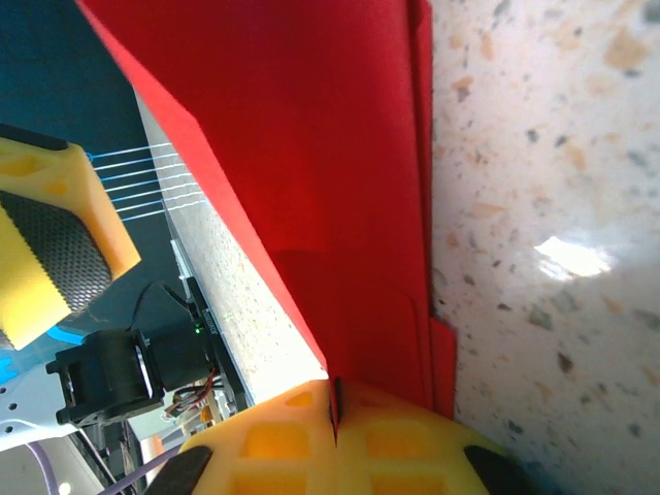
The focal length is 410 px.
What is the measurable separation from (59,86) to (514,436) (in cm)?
65.9

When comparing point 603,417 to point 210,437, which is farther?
point 210,437

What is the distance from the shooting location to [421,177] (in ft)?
0.190

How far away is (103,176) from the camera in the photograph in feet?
1.974

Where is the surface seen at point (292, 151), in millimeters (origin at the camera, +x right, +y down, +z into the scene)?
(-7, -18, 71)

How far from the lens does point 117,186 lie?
0.612 meters

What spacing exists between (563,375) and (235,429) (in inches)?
1.98

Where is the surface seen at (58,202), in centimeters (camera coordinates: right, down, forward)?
(-5.1, -0.9, 7.5)

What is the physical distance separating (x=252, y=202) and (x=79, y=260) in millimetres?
36

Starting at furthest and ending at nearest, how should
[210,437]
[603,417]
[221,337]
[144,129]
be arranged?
[144,129], [221,337], [210,437], [603,417]

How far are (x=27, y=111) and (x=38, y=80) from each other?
0.045 metres

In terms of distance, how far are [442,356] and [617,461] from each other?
2.7 centimetres

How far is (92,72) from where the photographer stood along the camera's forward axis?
0.535 metres

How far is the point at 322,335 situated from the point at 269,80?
0.050 m

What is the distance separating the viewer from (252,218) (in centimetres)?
7.9

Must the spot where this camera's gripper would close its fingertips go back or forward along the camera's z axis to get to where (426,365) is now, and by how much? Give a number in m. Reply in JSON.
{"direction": "back", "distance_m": 0.024}

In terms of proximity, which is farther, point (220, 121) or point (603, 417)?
point (220, 121)

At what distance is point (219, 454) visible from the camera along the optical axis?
0.060m

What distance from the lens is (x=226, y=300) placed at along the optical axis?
0.977 ft

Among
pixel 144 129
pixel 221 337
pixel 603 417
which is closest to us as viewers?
pixel 603 417

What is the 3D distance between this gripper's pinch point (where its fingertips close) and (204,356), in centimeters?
37.9

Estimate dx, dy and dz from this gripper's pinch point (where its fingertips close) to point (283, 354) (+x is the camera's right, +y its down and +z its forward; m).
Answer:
(-0.023, 0.011, 0.088)

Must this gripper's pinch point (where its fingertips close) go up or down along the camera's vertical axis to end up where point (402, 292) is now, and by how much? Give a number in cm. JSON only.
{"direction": "up", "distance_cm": 2.8}

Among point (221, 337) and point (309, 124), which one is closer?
point (309, 124)

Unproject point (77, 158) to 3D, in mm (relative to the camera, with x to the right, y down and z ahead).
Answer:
(-58, -22, 92)

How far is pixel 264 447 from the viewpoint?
7.0 cm

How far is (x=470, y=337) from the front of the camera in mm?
61
